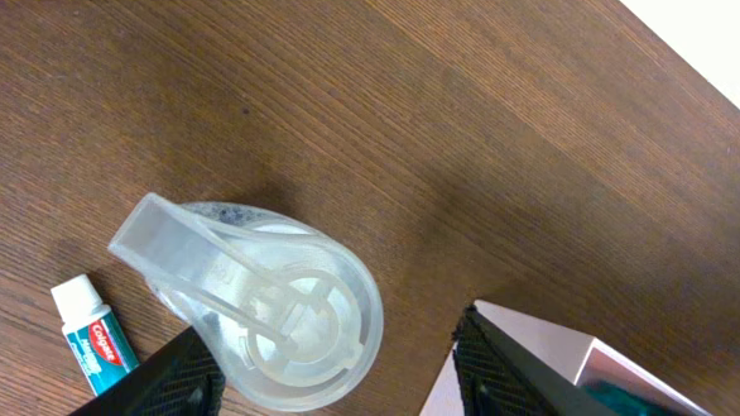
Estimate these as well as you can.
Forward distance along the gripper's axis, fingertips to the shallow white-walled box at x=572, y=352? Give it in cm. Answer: About 6.9cm
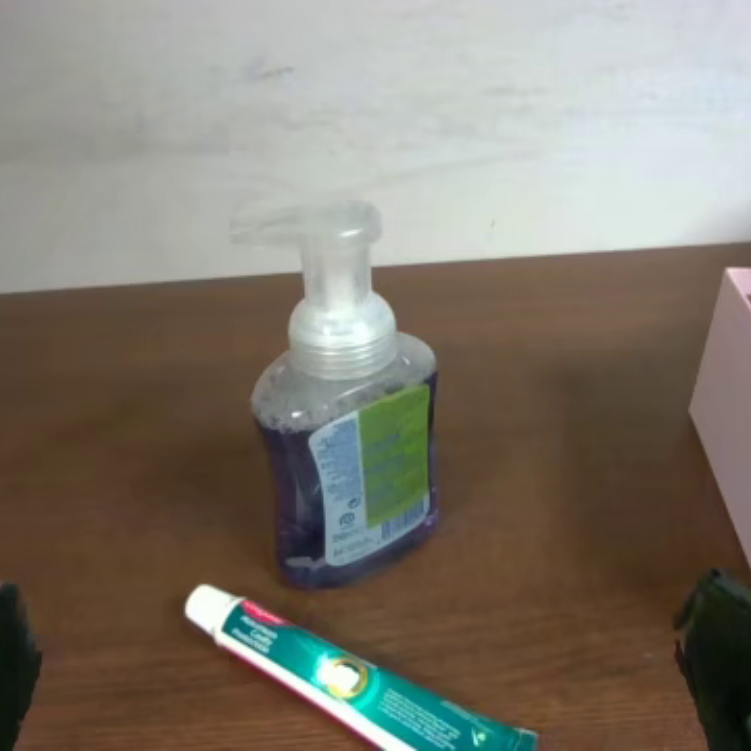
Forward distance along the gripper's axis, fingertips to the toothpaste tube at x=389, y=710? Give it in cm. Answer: About 9.3cm
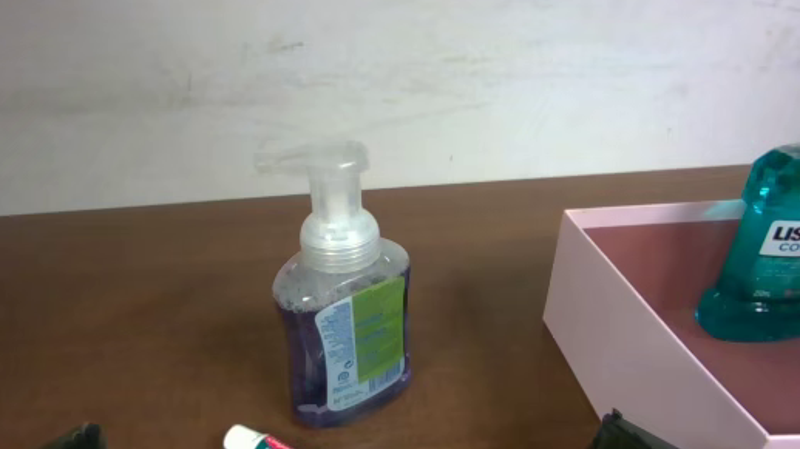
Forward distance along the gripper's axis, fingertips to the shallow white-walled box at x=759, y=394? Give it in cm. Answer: About 17.5cm
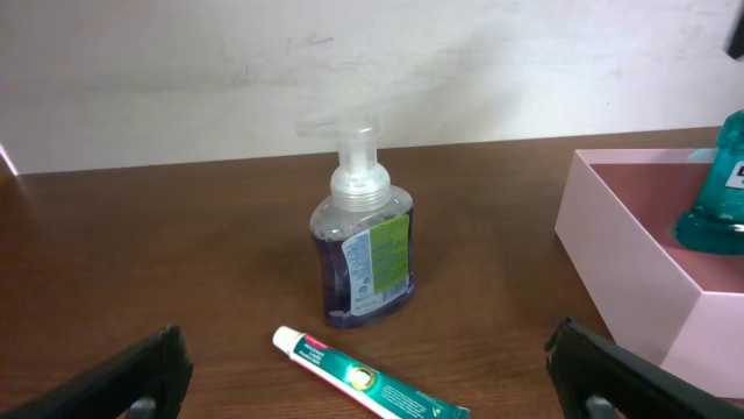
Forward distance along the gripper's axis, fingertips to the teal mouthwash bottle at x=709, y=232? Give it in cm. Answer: About 21.3cm
